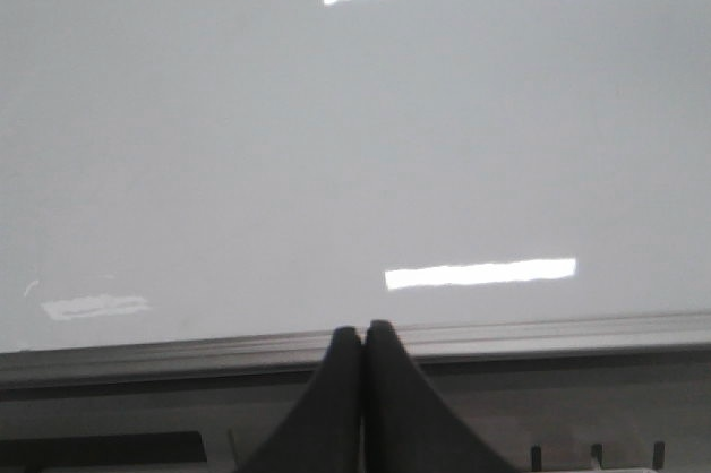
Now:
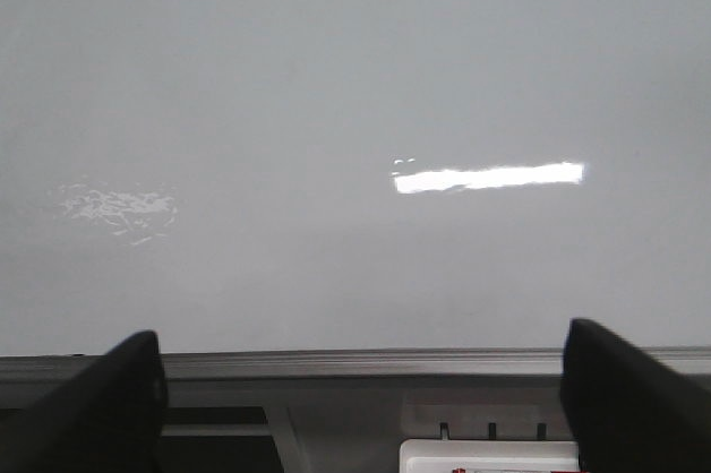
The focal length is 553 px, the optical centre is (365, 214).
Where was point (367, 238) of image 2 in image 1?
[321, 199]
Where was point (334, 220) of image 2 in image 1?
[284, 181]
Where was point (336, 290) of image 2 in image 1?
[285, 260]
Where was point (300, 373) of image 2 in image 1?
[239, 362]
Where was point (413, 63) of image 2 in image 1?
[371, 15]
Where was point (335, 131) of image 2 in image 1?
[287, 87]
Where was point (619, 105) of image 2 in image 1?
[591, 47]
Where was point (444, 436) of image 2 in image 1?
hidden
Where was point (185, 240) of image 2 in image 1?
[114, 211]
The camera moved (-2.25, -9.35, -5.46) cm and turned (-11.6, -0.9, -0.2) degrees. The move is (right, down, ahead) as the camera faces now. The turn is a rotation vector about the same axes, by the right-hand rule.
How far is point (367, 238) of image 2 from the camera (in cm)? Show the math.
In image 1: (321, 199)
Lens distortion: small
Without the rotation = (321, 199) rotated by (11.6, 0.9, 0.2) degrees = (329, 85)
Shift in y = 85 - 238 = -153 px
Pixels from centre = 85 - 214 = -129 px
Depth = (focal length * move down - pixels from centre * move ahead) / shift = (553 * (-9.35) - (-129) * (-5.46)) / (-153) = (-5170.55 - 704.34) / (-153) = -5874.89 / (-153) = 38.4 cm
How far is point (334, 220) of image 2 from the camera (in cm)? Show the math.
In image 1: (284, 181)
Lens distortion: small
Without the rotation = (284, 181) rotated by (11.6, 0.9, 0.2) degrees = (291, 66)
Shift in y = 66 - 220 = -154 px
Pixels from centre = 66 - 214 = -148 px
Depth = (focal length * move down - pixels from centre * move ahead) / shift = (553 * (-9.35) - (-148) * (-5.46)) / (-154) = (-5170.55 - 808.08) / (-154) = -5978.63 / (-154) = 38.8 cm
